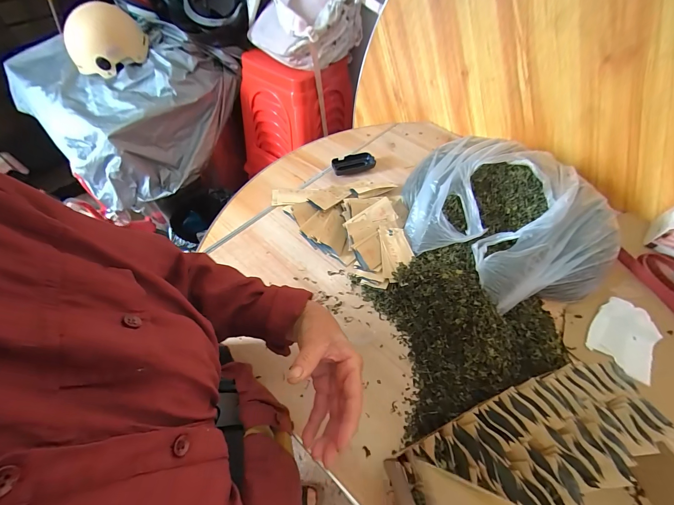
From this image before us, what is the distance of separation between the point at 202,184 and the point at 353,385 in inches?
49.34

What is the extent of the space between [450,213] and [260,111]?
2.777ft

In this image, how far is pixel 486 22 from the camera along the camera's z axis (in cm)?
70.7

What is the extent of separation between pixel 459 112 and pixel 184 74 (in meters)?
0.893

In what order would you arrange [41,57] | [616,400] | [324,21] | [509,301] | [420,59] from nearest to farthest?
[616,400]
[509,301]
[420,59]
[324,21]
[41,57]

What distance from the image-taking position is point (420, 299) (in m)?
0.515

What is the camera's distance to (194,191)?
124.2 centimetres

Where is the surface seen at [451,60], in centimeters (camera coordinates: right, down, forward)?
(30.0, -50.2, 77.1)

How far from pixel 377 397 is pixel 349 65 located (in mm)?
1176

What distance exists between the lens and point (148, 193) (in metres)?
1.030

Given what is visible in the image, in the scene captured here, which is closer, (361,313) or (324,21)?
(361,313)

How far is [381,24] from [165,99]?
697mm

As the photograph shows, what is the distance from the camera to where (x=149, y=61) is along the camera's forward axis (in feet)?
3.196

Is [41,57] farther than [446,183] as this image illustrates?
Yes

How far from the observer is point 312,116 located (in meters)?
1.074

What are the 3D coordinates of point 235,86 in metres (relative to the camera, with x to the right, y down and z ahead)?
(-0.403, -0.657, 1.168)

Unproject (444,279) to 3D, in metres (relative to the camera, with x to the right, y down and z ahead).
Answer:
(0.179, 0.045, 0.488)

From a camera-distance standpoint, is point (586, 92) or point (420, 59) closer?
point (586, 92)

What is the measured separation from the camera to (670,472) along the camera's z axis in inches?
14.89

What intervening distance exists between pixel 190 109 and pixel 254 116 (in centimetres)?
23.3

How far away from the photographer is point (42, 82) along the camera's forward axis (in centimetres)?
102.7

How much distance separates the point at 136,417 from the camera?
0.176 meters

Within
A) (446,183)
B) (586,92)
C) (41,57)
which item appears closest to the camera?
(446,183)
